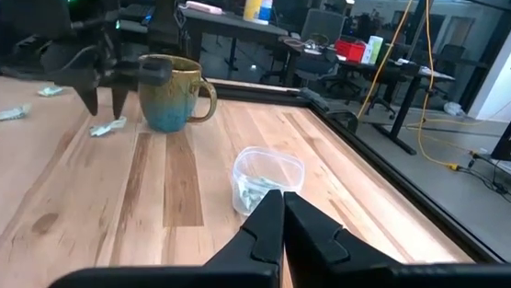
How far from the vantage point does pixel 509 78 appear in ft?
13.108

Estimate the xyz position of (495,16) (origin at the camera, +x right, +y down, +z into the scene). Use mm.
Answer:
(3253, -1716, 3992)

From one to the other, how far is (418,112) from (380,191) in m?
4.085

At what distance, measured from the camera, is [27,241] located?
265 mm

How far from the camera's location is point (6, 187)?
32.2 cm

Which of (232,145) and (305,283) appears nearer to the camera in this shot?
(305,283)

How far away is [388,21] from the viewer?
3672mm

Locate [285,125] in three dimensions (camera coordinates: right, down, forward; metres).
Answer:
(0.068, -0.040, 0.655)

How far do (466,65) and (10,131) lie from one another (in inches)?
206.59

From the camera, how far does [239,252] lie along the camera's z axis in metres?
0.061

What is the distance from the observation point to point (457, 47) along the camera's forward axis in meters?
4.091

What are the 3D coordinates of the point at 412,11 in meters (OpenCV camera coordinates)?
(1.909, -1.610, 3.605)

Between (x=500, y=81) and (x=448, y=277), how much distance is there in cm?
527.9

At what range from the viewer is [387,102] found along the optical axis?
374.7 cm

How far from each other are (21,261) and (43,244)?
0.021 metres

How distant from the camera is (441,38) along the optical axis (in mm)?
4027

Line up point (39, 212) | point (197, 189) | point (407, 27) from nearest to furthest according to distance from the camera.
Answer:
point (39, 212) < point (197, 189) < point (407, 27)

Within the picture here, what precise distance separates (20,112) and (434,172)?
3.030 m

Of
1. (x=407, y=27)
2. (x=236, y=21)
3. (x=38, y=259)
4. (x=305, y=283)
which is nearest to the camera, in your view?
(x=305, y=283)

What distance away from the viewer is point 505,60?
12.953 ft

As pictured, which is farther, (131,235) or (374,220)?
(374,220)

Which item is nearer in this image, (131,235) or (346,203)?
(131,235)

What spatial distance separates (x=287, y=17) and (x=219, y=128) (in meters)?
3.254
